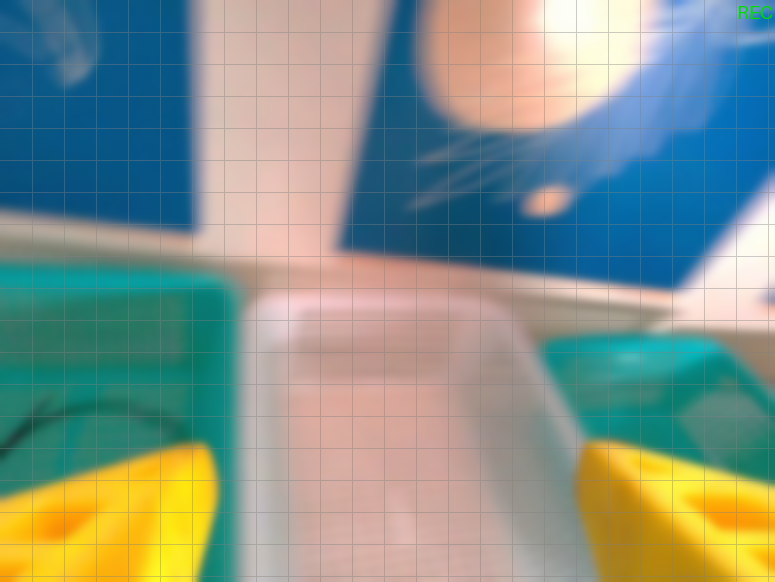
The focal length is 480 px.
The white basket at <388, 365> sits 19.7 inches from the camera.
